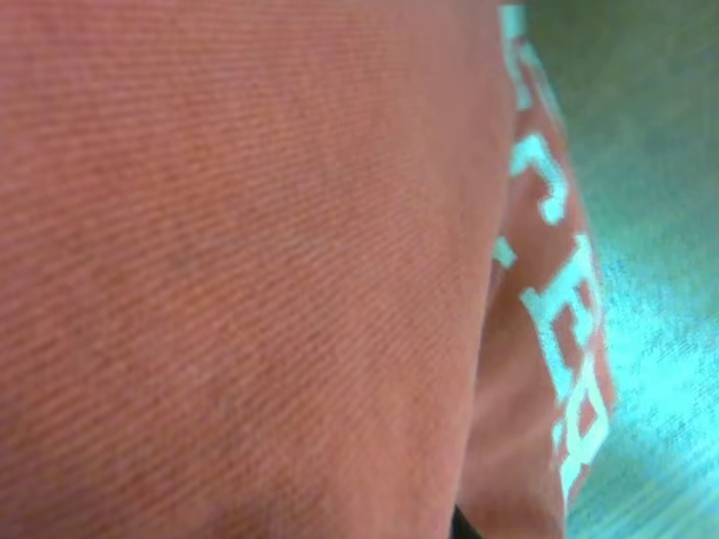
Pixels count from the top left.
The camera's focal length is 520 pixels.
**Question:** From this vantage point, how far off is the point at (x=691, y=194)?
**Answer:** around 235 millimeters

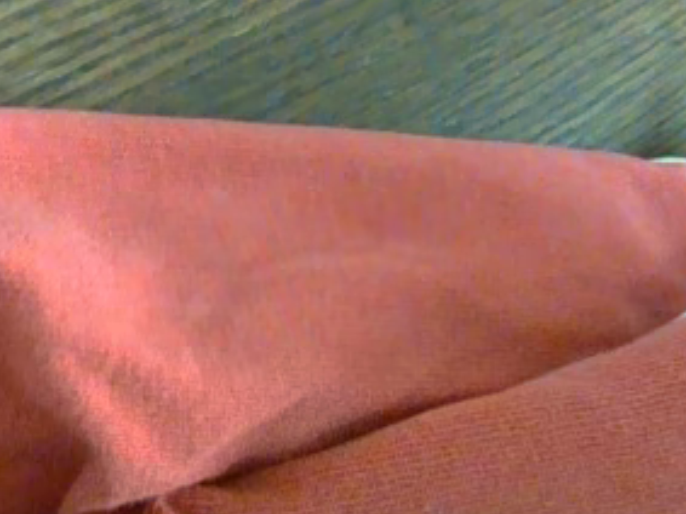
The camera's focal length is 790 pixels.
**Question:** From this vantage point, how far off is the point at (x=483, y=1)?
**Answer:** around 145 millimeters

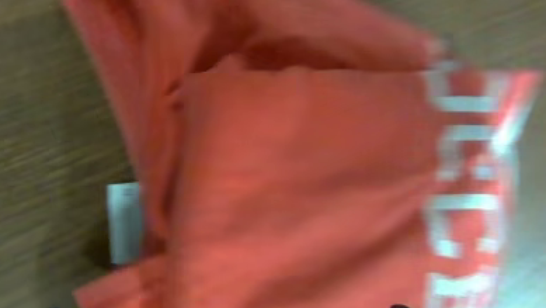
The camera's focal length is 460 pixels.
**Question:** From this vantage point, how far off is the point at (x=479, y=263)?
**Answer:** around 228 millimeters

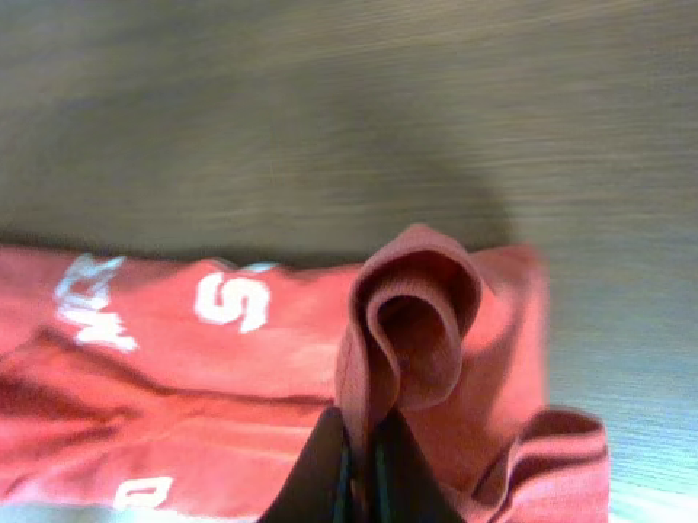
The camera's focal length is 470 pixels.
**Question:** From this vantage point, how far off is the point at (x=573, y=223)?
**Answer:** around 251 millimeters

